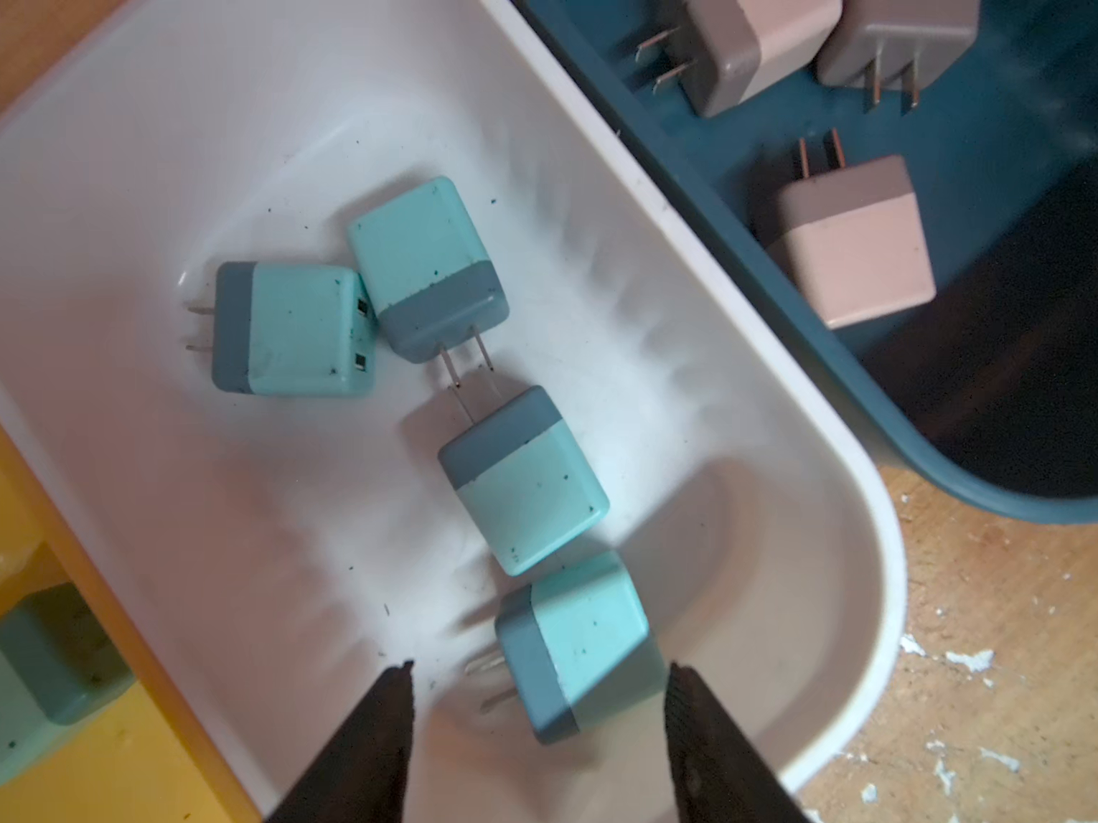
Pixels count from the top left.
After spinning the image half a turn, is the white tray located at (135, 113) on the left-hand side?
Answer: no
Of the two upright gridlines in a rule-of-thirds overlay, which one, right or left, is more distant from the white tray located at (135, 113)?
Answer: right
